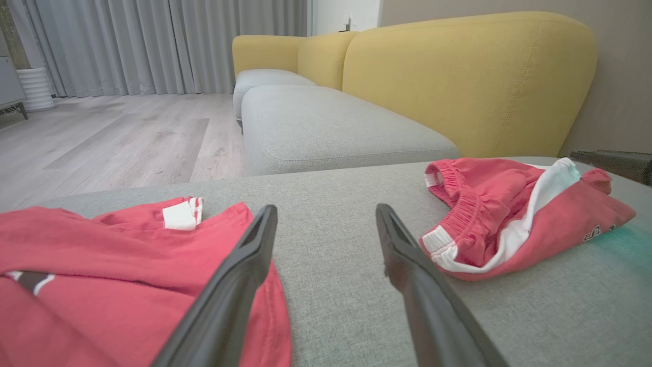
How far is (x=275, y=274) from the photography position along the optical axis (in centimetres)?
18.9

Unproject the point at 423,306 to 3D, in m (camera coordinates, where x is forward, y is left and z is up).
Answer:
(0.066, -0.026, -0.030)

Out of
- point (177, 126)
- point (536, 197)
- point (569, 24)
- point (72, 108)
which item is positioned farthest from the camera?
point (72, 108)

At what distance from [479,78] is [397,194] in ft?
1.862

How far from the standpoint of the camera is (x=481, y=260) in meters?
0.181

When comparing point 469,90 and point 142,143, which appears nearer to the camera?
point 469,90

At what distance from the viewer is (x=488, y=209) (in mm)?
207

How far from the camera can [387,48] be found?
1.070 meters

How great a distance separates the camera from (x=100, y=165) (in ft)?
3.977

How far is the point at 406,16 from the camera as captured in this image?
1.373m

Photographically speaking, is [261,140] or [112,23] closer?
[261,140]

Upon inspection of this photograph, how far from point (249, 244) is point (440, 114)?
0.866 m

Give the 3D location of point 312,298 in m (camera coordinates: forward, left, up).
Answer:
(0.180, 0.010, -0.076)

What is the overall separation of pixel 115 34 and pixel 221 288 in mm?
3823

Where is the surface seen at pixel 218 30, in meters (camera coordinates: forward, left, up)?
(2.883, 1.275, 1.944)

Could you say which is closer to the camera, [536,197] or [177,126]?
[536,197]

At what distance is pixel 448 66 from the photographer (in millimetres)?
757

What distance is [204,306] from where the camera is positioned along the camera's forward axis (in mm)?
61

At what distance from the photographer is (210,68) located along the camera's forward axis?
3.038 m

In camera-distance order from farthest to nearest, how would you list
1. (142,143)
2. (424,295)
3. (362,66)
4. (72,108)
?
(72,108) > (142,143) > (362,66) > (424,295)

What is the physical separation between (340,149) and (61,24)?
3726 millimetres

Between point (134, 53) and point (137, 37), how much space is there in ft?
0.571

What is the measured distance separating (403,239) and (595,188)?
406mm
